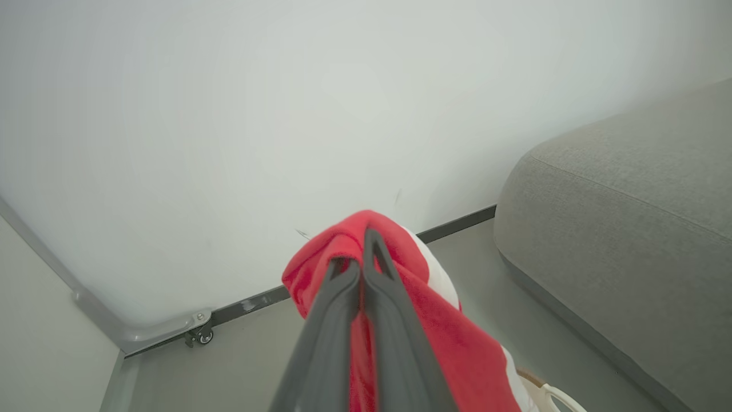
depth of the spot at (60, 247)
Reply in plain English.
Answer:
It's 54.6 cm away.
Say the depth of the spot at (341, 102). Reply in plain English.
Answer:
Around 59.7 cm.
Report the point-to-point distance between the spot at (467, 109) and the spot at (522, 33). Reply in plain English.
Answer:
I get 20.9 cm.
How far away from the viewer does the spot at (467, 109) sit? Reply in plain English.
Answer:
Estimated at 69.7 cm.
Find the depth of the spot at (225, 280). Reply in plain English.
Answer:
I'd estimate 70.8 cm.
Estimate the distance from the camera to the spot at (522, 33). Reply in plain English.
Answer:
About 64.1 cm.
distance from camera to the spot at (170, 228)? Reply in plain English.
Answer:
Close to 60.5 cm.
Find the distance between the spot at (436, 24) and the camera. Reply in plain English.
Answer:
About 57.6 cm.
